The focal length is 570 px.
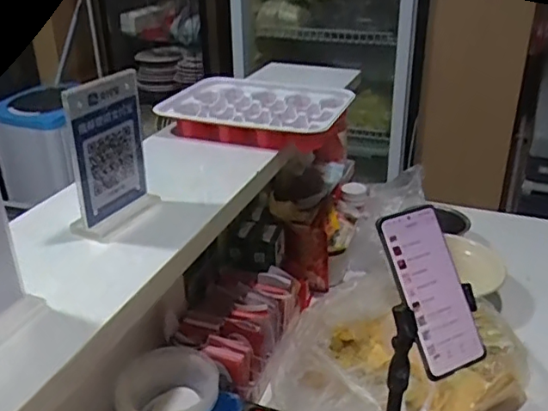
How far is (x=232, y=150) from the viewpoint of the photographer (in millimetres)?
770

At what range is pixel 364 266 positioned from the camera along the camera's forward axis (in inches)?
42.75

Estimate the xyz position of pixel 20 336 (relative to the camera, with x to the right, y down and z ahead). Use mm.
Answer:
(-207, 107, 466)

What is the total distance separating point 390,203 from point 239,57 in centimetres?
106.4

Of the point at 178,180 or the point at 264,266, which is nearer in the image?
the point at 178,180

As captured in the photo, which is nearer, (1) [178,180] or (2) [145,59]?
(1) [178,180]

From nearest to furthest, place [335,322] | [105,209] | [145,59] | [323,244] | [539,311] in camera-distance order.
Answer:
[105,209] < [335,322] < [323,244] < [539,311] < [145,59]

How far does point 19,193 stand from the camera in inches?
95.52

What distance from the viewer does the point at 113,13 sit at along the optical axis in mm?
2212

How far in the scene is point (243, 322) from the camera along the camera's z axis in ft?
2.609

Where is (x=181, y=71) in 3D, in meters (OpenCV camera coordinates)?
(-0.363, -0.528, 2.249)

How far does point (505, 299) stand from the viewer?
1049 mm

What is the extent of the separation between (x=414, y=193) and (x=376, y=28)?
84.2cm

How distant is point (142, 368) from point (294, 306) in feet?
0.897

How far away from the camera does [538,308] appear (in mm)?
1059

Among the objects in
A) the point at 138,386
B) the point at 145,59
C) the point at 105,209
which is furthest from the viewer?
the point at 145,59

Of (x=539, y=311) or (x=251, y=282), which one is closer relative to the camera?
(x=251, y=282)

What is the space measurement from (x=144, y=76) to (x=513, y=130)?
66.21 inches

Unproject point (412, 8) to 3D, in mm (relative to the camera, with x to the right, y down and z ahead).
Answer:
(427, -608, 1756)

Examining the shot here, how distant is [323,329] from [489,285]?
1.437 feet

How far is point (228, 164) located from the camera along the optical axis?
0.731 meters

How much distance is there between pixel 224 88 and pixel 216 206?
38.2 cm

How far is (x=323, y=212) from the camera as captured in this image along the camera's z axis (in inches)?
41.09
